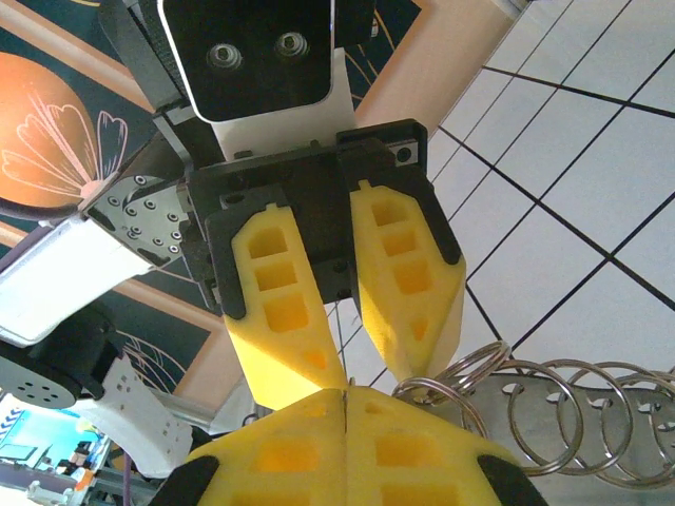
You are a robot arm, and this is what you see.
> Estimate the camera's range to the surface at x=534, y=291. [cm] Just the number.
33.0
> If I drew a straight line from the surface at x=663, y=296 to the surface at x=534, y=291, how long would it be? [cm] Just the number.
9.4
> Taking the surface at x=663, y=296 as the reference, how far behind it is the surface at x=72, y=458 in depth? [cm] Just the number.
272.3
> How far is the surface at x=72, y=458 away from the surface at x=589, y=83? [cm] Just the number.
371.9
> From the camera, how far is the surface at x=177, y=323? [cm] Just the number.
85.1
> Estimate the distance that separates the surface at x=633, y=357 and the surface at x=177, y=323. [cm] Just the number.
79.2
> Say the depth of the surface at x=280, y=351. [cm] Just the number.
10.4
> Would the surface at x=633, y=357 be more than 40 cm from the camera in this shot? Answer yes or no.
No
